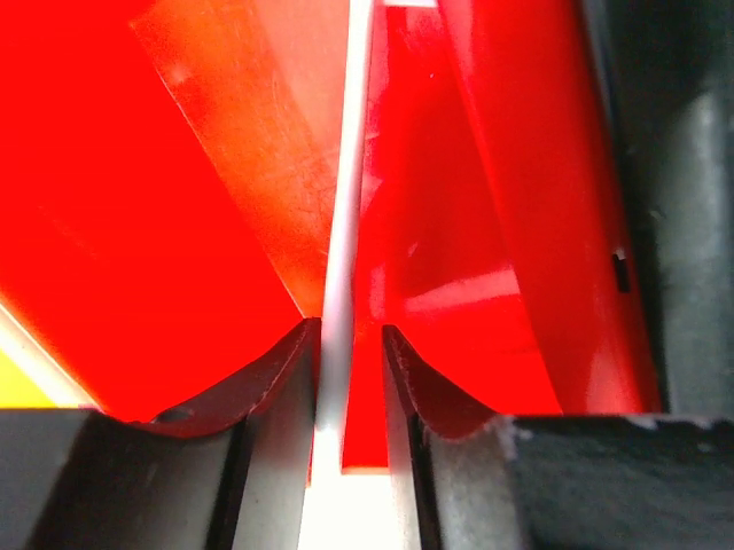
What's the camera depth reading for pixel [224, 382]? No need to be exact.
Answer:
Close to 0.09 metres.
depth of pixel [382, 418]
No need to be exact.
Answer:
Estimated at 0.16 metres.
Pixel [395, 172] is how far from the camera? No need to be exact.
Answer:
I'd estimate 0.13 metres.
